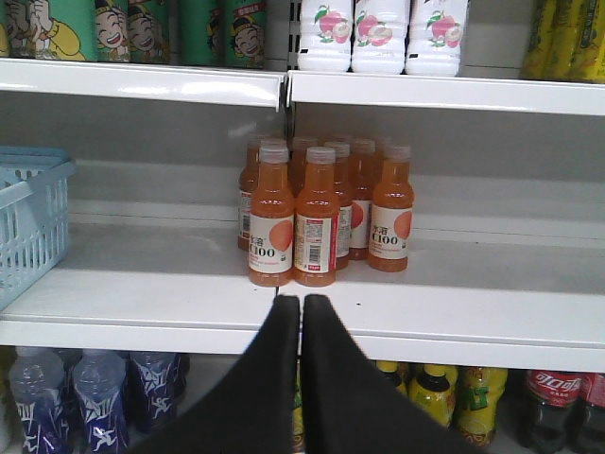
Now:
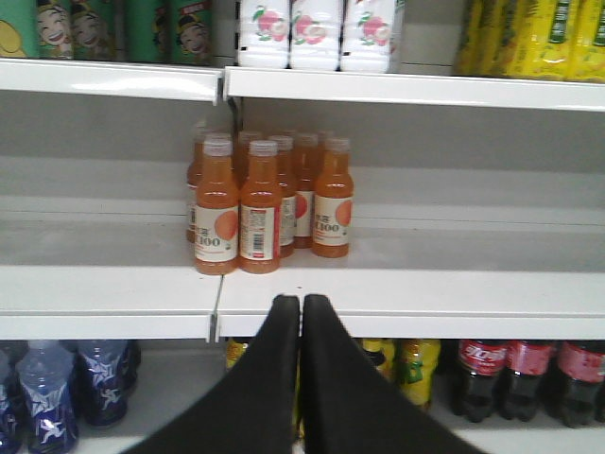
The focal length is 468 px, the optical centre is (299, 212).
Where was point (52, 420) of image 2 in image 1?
[105, 428]
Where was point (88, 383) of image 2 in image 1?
[139, 391]
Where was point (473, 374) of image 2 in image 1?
[543, 404]
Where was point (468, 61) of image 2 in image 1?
[539, 64]
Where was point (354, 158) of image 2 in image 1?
[414, 166]
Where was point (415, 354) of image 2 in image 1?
[479, 379]
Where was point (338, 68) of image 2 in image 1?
[404, 71]
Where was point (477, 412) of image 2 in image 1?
[548, 446]
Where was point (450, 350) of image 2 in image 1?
[518, 377]
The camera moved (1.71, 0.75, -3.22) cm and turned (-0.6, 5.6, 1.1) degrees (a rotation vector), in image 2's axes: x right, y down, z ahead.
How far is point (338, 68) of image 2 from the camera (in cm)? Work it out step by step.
In image 1: (404, 71)
Lens distortion: small
With the camera's turn undone = (404, 71) rotated by (0.6, -5.6, -1.1) degrees = (354, 66)
Parallax in x = 354 - 338 = 16 px
Pixels from centre = 354 - 299 = 55 px
Depth = (focal length · move right - pixels from centre · move ahead) / parallax = (468 · 1.71 - 55 · (-3.22)) / 16 = (800.28 - (-177.1)) / 16 = 977.38 / 16 = 61.1 cm
